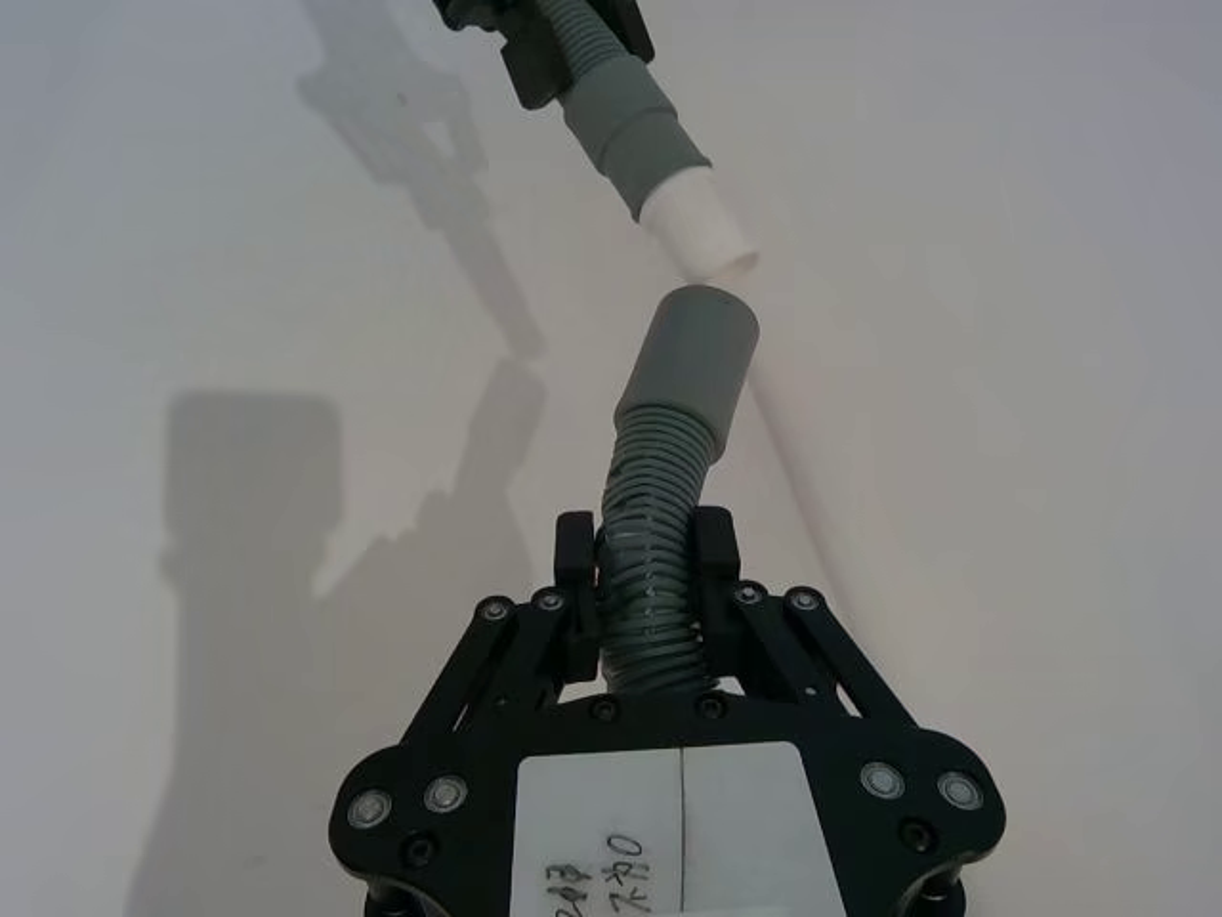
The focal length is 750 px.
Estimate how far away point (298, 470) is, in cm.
25.1
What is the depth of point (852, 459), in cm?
44.7
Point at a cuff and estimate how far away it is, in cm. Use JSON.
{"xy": [692, 352], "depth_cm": 17.9}
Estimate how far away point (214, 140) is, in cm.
27.8
